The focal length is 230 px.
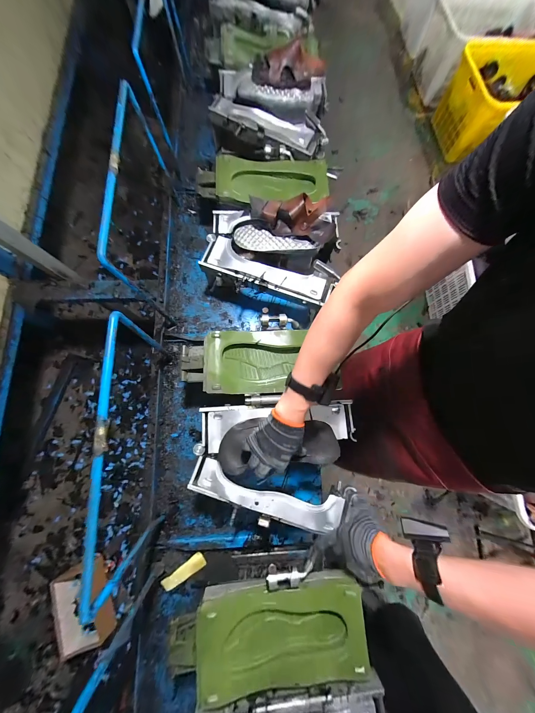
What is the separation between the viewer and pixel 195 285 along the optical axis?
2.824 ft

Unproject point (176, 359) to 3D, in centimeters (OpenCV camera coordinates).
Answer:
(-30.8, 1.1, 78.7)

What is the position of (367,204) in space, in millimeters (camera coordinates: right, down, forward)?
(864, -1314, 2003)

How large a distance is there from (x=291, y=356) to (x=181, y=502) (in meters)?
0.548

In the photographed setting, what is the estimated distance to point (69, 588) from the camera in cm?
117.9

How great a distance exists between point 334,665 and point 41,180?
7.025ft

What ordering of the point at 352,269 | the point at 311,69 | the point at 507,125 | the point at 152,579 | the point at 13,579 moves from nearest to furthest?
1. the point at 507,125
2. the point at 352,269
3. the point at 152,579
4. the point at 311,69
5. the point at 13,579

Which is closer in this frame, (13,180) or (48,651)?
(13,180)

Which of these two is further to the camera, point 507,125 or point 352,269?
point 352,269

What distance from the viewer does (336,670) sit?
0.510 m

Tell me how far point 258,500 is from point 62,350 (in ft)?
5.810

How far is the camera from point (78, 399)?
59.91 inches

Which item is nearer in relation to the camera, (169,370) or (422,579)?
(422,579)

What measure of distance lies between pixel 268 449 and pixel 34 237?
1.445m

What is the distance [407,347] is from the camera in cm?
51.9

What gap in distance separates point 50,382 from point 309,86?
2.178 m

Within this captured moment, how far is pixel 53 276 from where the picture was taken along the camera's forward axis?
36.96 inches

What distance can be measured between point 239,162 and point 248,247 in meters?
0.349

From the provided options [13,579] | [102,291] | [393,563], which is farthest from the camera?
[13,579]

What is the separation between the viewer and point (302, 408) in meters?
0.449

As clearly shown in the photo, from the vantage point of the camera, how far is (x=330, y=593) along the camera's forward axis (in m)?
0.548

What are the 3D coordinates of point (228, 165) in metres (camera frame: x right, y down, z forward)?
(-0.129, -0.638, 0.774)

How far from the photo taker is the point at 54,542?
130.4 centimetres
